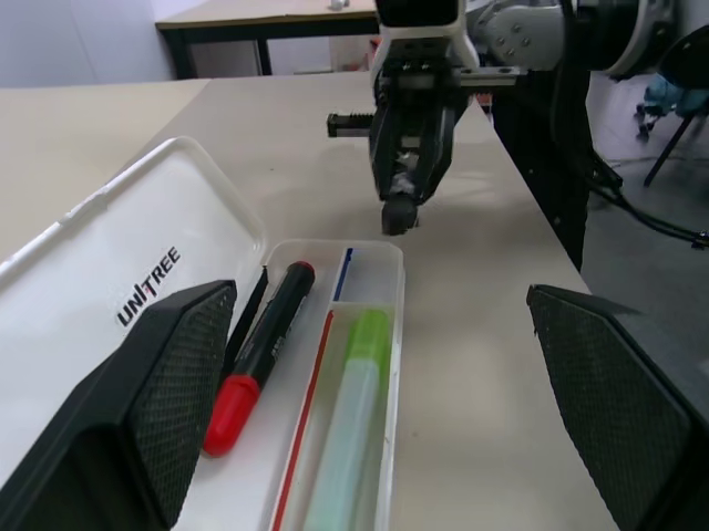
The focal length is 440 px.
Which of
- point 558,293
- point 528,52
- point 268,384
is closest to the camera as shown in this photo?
point 558,293

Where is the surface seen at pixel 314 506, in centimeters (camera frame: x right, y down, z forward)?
(-1.5, 8.9, 16.1)

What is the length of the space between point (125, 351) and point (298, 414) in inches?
6.19

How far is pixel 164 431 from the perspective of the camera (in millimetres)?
65

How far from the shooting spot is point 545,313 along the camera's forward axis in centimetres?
9.5

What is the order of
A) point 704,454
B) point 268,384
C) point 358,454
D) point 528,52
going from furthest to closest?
point 528,52 → point 268,384 → point 358,454 → point 704,454

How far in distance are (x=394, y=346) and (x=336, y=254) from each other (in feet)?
0.304

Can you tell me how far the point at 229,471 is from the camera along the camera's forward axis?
0.191 meters

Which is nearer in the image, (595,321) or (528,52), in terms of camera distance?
(595,321)

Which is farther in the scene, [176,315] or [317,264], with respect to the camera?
[317,264]

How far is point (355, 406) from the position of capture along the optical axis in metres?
0.191

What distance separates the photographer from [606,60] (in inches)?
11.43

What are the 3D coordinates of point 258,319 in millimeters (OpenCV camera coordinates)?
(-56, 31, 257)

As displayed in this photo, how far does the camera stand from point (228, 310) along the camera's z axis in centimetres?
9.9

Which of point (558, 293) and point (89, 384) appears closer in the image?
point (89, 384)

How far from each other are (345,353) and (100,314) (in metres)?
0.115

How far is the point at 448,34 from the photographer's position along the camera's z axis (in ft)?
0.780

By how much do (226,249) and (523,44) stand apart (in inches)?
9.40

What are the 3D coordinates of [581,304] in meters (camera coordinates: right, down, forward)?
(0.042, 0.007, 0.081)

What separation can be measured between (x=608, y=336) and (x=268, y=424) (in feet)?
0.570

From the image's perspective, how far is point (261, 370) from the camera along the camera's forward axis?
213 mm

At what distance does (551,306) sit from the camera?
0.092 metres

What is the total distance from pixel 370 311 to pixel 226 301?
0.484ft
